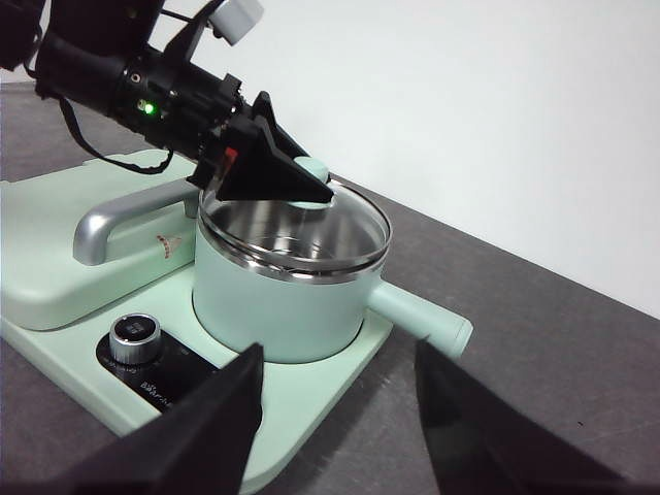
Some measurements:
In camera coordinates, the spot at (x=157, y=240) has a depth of 397 mm.
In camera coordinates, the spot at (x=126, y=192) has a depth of 450 mm.
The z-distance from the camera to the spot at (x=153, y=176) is 486 mm.
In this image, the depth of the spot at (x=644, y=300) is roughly 665 mm.
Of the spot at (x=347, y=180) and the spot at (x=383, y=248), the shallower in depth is the spot at (x=383, y=248).
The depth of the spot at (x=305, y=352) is 360 mm.
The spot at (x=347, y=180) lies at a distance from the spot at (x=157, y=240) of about 471 mm.
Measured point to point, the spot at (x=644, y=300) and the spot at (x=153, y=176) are 670 mm apart.
